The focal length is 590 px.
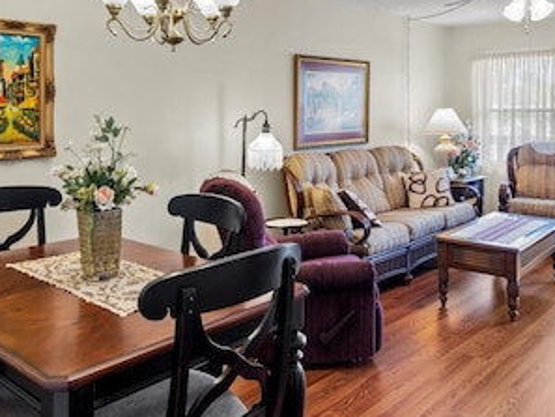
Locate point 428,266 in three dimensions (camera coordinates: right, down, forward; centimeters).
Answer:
(137, 51, 543)

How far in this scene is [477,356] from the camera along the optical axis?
354 centimetres

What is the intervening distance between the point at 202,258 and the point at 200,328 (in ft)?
4.25

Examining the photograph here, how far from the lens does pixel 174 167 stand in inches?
165

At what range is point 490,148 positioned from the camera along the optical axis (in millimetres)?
6996

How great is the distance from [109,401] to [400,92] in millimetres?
5480

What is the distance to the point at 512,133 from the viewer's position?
267 inches

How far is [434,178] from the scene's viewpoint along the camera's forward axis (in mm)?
5735

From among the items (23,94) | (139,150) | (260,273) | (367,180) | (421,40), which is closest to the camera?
(260,273)

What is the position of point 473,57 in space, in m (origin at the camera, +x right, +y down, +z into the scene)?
(2.38, -1.85, 6.99)

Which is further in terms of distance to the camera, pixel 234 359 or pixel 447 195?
pixel 447 195

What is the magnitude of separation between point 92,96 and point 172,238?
115cm

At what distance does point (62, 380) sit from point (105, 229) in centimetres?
85

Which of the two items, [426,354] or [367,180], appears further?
[367,180]

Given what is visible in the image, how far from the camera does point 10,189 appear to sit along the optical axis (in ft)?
9.58

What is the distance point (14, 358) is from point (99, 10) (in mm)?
2587

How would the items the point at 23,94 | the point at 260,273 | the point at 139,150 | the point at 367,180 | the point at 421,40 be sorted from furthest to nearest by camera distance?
the point at 421,40
the point at 367,180
the point at 139,150
the point at 23,94
the point at 260,273

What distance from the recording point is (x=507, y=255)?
13.3 feet

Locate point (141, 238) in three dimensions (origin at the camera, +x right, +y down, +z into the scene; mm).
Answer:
(-918, 188, 4026)

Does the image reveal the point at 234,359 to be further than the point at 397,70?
No

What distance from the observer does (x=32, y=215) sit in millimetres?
3011

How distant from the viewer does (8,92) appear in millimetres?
3259

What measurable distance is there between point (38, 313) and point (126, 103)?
2150 millimetres
